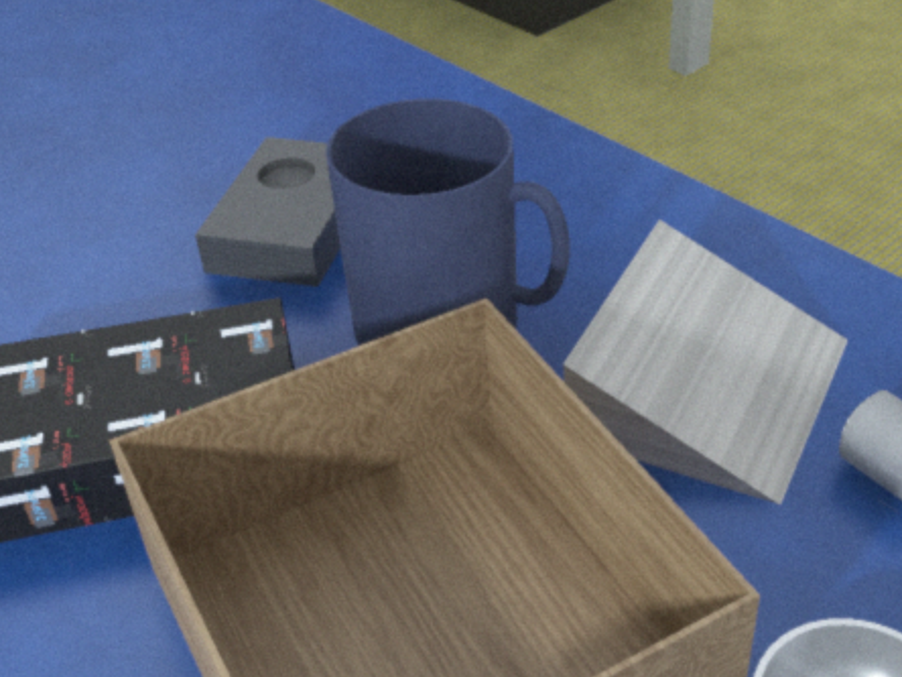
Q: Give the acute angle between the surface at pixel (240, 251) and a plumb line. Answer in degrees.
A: around 1 degree
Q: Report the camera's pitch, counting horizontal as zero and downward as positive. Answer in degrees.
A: around 40 degrees
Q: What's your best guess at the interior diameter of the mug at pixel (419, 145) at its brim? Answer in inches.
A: around 3.7 inches
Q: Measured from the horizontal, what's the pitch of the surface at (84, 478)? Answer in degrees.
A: around 90 degrees
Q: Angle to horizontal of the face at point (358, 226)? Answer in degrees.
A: around 89 degrees
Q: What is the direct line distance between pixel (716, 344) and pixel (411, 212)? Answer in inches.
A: around 7.1 inches
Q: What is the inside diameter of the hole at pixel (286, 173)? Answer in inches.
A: around 1.5 inches
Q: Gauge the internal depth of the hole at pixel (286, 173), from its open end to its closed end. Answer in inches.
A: around 0.3 inches
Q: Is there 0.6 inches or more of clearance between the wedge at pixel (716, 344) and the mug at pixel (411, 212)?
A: yep
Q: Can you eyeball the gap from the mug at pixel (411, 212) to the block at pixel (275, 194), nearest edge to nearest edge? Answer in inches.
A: around 1.3 inches
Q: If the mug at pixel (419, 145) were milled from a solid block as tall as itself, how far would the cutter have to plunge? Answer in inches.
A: around 4.6 inches
